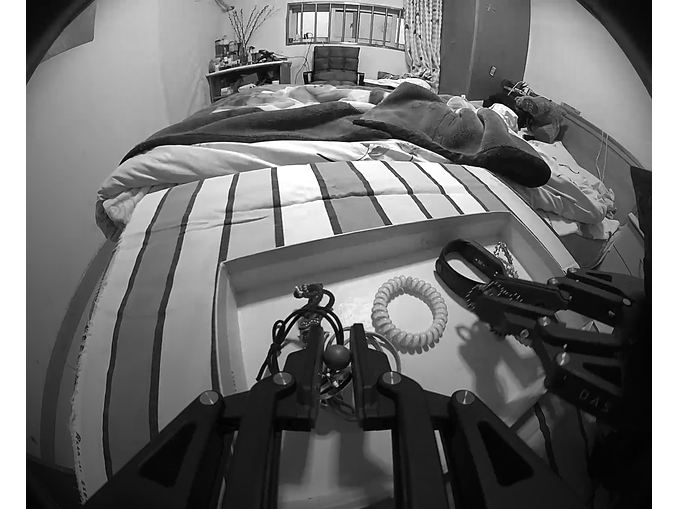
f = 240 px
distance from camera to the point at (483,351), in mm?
It's about 140 millimetres away.

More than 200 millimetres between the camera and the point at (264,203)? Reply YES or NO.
YES

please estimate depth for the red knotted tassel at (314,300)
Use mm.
Its depth is about 147 millimetres.

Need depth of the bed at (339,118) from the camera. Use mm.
Maybe 585 millimetres.

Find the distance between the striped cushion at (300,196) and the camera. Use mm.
It's about 244 millimetres away.

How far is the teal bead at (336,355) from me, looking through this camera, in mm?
It's 105 millimetres away.

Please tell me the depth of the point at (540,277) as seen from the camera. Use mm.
It's roughly 178 millimetres from the lens.

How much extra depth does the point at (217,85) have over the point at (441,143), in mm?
1076 millimetres, approximately.

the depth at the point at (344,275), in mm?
The depth is 179 millimetres.

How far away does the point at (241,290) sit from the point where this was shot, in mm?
About 161 millimetres.

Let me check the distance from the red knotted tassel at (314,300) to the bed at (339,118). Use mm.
Best guess: 627 millimetres.

